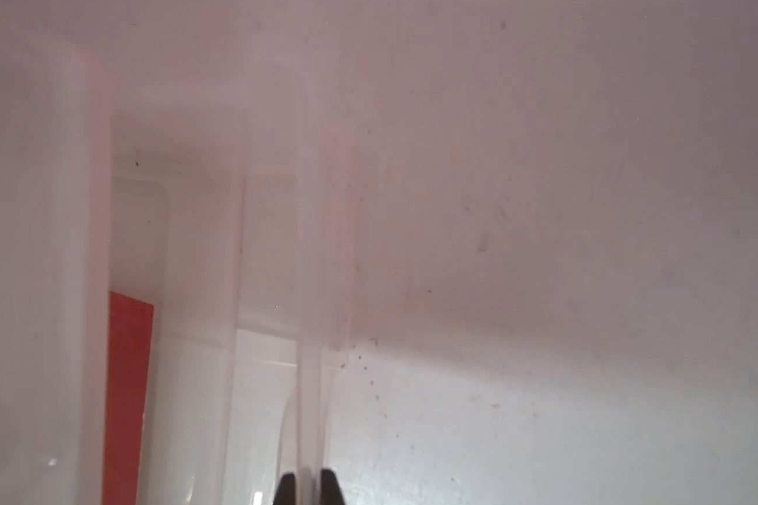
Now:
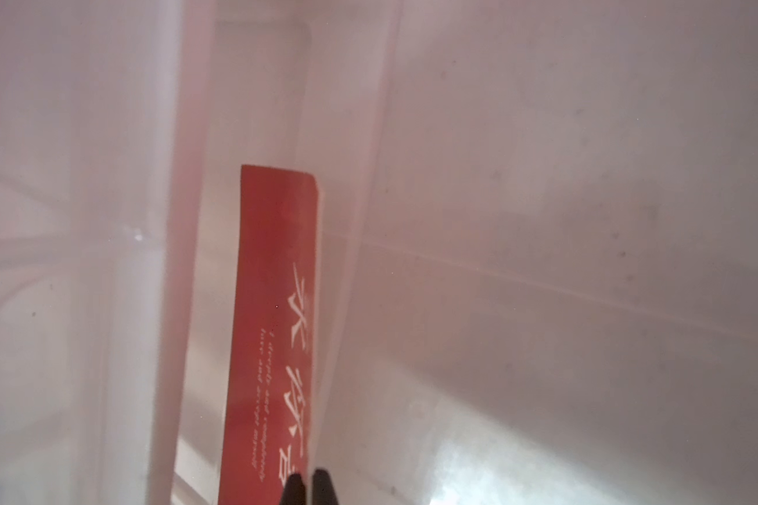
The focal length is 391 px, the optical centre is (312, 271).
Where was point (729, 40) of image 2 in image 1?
[396, 243]
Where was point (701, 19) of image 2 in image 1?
[382, 230]
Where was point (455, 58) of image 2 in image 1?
[252, 238]
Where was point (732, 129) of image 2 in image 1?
[406, 291]
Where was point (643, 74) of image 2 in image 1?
[360, 257]
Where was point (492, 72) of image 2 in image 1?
[277, 249]
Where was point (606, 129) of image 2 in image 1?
[348, 289]
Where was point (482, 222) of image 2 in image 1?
[287, 350]
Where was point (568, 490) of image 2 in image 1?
out of view
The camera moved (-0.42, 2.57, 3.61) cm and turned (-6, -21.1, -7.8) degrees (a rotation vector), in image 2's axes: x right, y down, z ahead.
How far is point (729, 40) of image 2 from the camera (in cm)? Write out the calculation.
In image 1: (396, 243)
Lens distortion: small, but non-square pixels can throw off triangulation
Estimated depth ≈ 7.2 cm
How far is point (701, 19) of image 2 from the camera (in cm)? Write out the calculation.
In image 1: (382, 230)
Lens distortion: small, but non-square pixels can throw off triangulation
Estimated depth ≈ 7.4 cm
